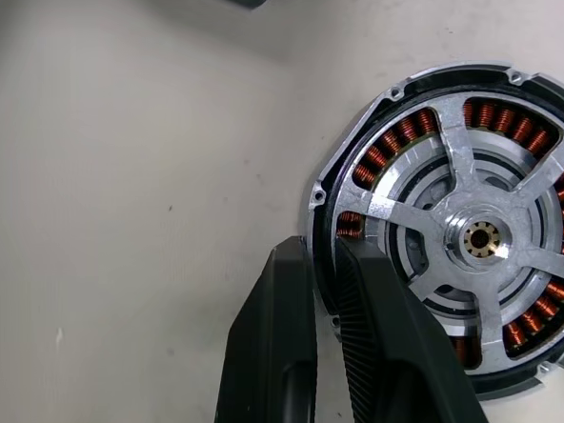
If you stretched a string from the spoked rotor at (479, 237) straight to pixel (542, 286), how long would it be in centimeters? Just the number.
2.3
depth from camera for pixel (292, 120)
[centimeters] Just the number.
12.1
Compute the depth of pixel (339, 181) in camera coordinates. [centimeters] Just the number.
10.4
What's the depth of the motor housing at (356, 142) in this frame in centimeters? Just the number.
10.9
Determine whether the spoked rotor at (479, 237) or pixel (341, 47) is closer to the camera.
spoked rotor at (479, 237)
